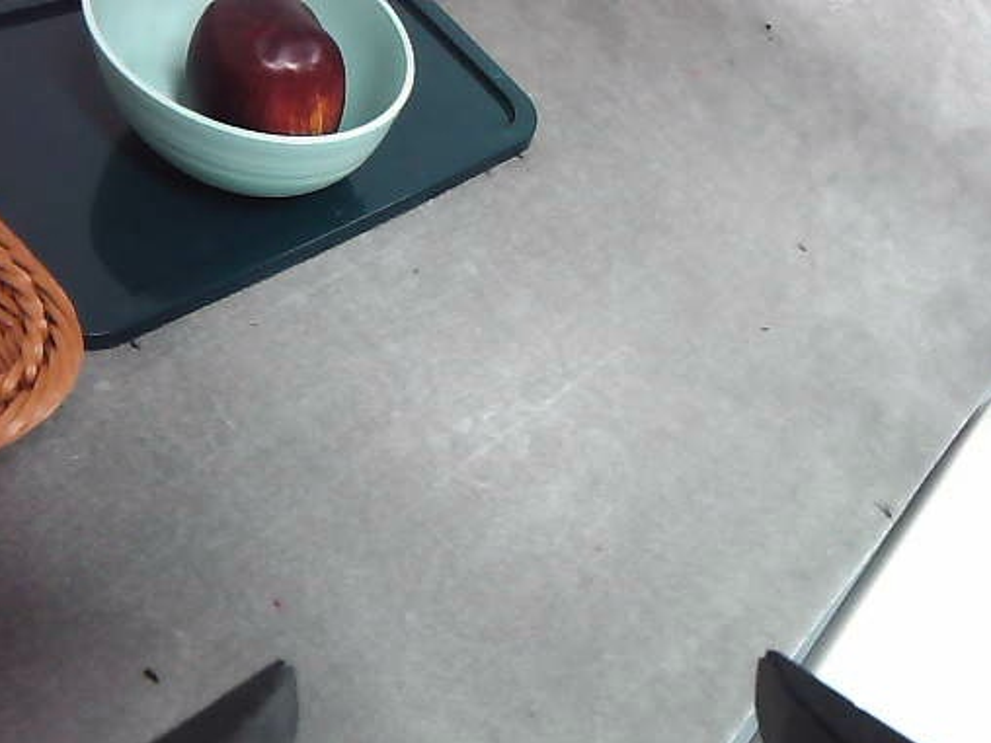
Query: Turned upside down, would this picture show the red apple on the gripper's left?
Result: No.
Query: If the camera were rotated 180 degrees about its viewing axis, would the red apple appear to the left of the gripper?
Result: No.
